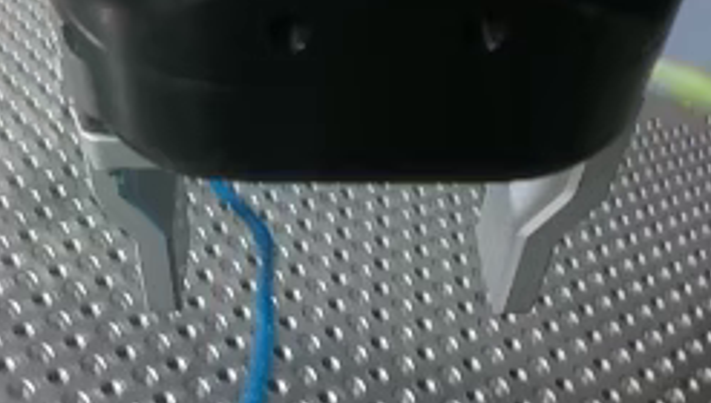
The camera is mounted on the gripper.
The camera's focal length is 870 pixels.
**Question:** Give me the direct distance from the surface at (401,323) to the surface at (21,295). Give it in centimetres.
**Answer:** about 16.1 cm

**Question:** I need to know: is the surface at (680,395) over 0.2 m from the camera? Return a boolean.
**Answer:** true

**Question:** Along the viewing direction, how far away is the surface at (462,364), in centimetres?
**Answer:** about 37.2 cm

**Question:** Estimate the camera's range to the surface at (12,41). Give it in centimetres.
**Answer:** about 53.0 cm

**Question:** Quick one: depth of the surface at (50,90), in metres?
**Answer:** about 0.489 m

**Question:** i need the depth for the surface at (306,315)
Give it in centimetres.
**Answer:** about 37.9 cm

